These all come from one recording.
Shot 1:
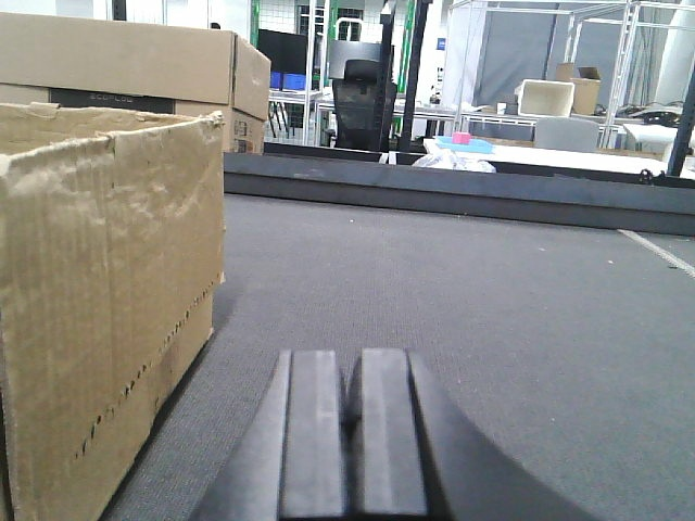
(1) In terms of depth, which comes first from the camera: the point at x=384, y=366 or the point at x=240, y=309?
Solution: The point at x=384, y=366
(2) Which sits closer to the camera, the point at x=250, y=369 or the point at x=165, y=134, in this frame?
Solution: The point at x=165, y=134
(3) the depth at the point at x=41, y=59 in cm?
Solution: 128.3 cm
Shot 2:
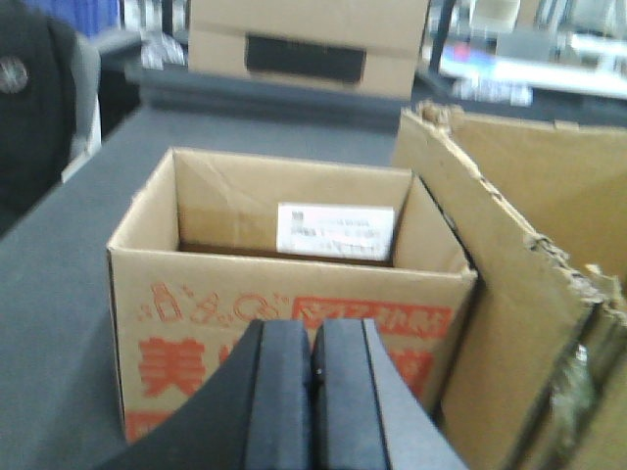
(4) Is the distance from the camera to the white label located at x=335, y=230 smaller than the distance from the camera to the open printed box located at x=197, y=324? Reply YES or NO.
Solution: NO
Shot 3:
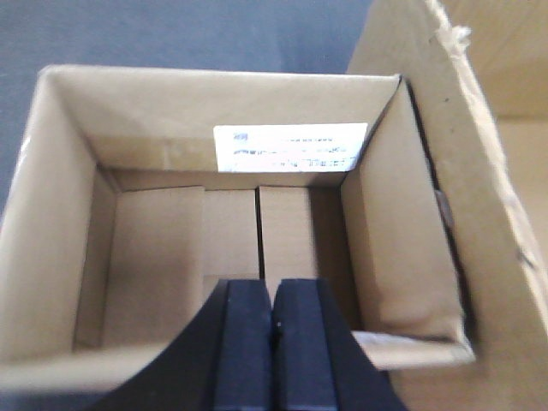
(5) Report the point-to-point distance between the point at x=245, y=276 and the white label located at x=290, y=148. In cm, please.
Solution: 10.4 cm
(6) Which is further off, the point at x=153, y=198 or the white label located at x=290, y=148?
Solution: The point at x=153, y=198
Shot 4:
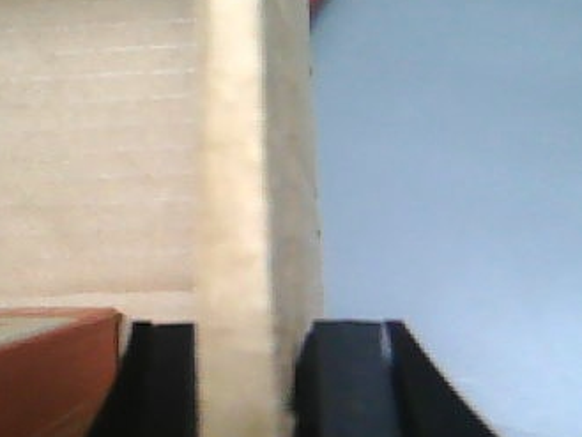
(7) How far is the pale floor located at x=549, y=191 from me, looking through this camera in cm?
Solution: 121.4 cm
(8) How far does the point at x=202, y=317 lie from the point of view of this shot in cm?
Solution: 9.4 cm
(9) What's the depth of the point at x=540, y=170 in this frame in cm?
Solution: 122.8 cm
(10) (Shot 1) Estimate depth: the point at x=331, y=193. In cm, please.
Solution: 131.3 cm
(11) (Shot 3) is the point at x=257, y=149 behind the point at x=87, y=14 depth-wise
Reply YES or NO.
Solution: NO
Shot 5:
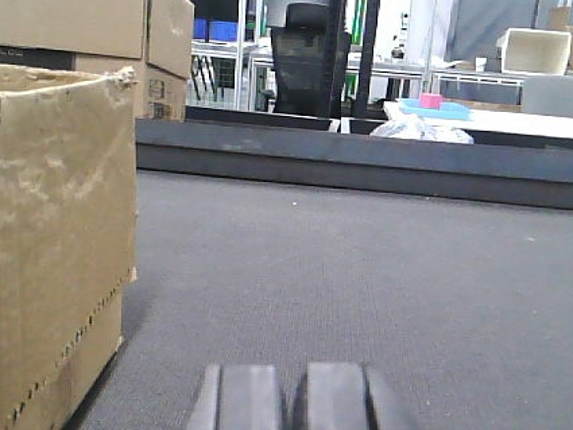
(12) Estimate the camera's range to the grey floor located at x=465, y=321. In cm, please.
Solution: 57.0 cm
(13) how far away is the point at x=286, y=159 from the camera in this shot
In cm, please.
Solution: 134.6 cm
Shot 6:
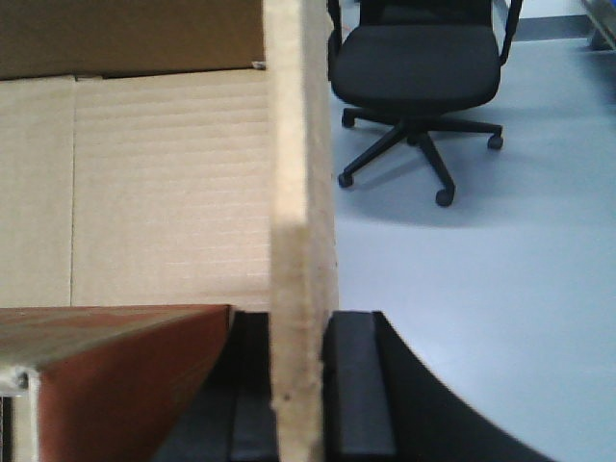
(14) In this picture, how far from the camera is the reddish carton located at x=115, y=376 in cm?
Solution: 13.2 cm
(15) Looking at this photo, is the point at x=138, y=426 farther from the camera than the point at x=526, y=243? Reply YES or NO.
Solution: NO
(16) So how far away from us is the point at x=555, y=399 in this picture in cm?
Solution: 123.9 cm
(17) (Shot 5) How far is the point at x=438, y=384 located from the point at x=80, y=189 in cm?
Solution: 27.4 cm
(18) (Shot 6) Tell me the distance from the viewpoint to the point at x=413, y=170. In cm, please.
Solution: 161.2 cm
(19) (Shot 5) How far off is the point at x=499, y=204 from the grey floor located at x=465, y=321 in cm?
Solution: 45.6 cm
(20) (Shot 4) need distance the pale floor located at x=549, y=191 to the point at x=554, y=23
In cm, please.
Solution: 30.0 cm
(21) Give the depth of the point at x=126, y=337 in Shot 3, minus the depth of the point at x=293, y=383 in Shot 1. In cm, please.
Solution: 20.3 cm
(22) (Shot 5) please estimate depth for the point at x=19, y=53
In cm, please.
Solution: 149.0 cm
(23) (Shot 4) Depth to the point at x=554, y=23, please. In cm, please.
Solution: 134.6 cm
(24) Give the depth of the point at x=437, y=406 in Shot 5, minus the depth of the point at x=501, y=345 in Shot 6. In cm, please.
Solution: -88.0 cm
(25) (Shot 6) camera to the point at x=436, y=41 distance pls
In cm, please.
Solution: 139.8 cm
